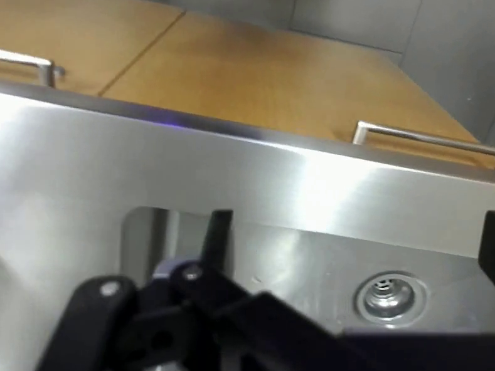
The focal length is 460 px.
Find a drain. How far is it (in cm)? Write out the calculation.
Pixel: (389, 296)
Edge pixels: (354, 299), (425, 299)
Apparent size = 425 − 354 = 71 px
Actual size ≈ 12.1 cm
Distance from the camera = focal length × actual size ÷ apparent size = 460 × 12.1 ÷ 71 = 78.4 cm
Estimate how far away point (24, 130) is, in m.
0.352
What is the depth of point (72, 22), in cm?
70.4
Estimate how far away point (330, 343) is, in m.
0.084
